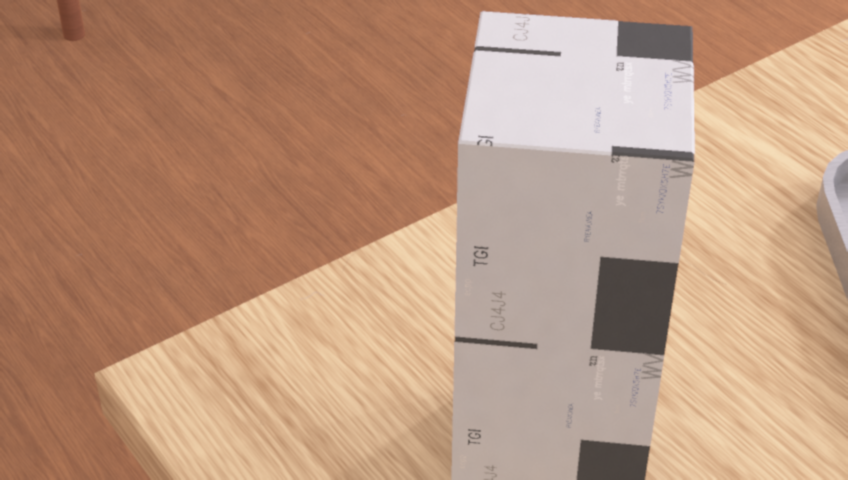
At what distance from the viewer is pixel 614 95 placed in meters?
0.47

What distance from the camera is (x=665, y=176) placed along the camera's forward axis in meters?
0.46

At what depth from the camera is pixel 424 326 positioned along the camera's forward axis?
663 millimetres

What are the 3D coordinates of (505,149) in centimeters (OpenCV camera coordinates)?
(2.5, -2.7, 45.6)

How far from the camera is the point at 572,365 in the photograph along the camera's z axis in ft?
1.69

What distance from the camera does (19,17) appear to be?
6.570ft

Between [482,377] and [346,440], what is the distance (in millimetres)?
109

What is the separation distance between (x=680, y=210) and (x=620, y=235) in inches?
0.83

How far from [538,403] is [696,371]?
0.14m

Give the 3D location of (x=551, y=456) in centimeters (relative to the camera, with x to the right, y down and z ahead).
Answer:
(4.6, 7.9, 54.9)

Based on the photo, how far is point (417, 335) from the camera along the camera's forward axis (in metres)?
0.66

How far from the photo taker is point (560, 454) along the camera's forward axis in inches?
21.55

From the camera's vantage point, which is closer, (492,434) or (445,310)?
(492,434)

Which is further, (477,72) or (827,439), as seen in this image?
(827,439)

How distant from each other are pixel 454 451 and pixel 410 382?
0.09 metres

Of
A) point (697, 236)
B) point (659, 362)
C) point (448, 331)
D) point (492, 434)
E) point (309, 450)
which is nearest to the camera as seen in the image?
point (659, 362)

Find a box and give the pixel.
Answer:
(567, 243)

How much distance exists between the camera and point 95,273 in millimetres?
1637
